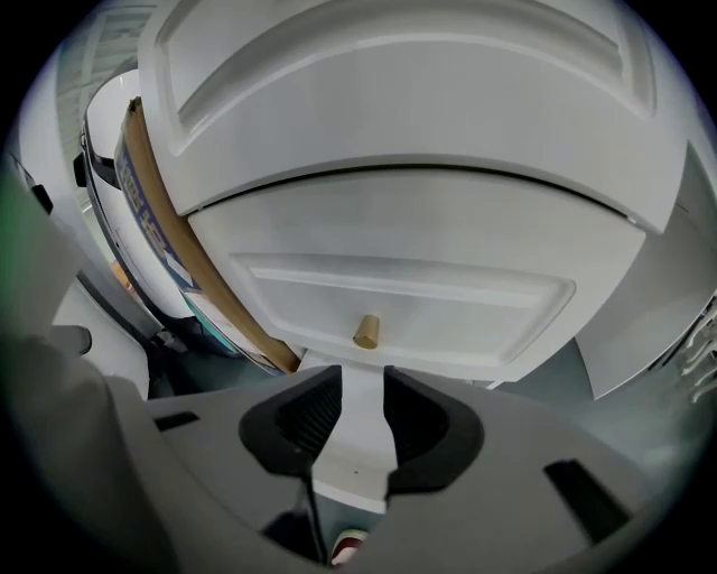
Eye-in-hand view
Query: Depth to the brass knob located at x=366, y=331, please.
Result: 5.0 inches.
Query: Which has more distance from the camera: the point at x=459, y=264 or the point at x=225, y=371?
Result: Looks like the point at x=225, y=371.
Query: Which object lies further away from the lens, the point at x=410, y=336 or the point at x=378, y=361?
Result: The point at x=378, y=361 sits farther back.
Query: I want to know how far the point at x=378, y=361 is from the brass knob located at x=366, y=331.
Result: Around 3.7 inches.
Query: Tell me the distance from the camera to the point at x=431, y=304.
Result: It's about 4.4 inches away.
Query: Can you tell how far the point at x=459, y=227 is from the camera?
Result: Looks like 2.8 inches.
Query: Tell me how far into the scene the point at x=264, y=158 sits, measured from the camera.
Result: About 2.5 inches.
